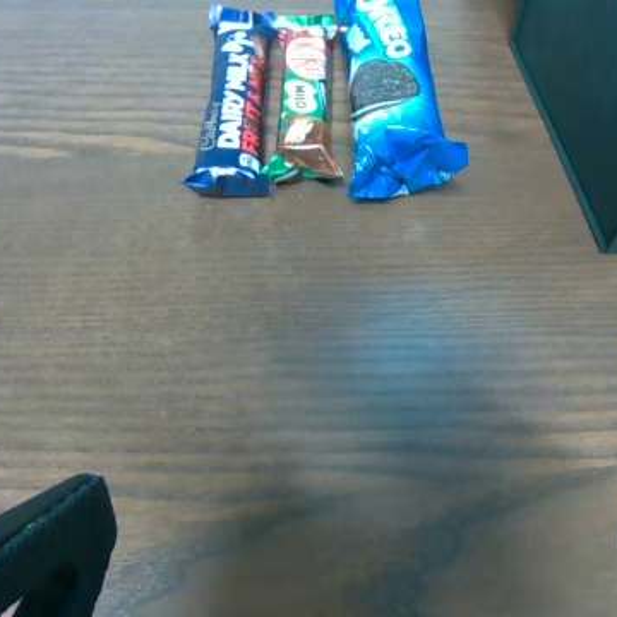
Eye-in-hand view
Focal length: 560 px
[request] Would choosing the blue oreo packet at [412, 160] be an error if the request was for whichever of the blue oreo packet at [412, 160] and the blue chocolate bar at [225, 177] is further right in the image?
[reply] no
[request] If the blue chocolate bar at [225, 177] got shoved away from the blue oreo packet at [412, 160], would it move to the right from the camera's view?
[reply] no
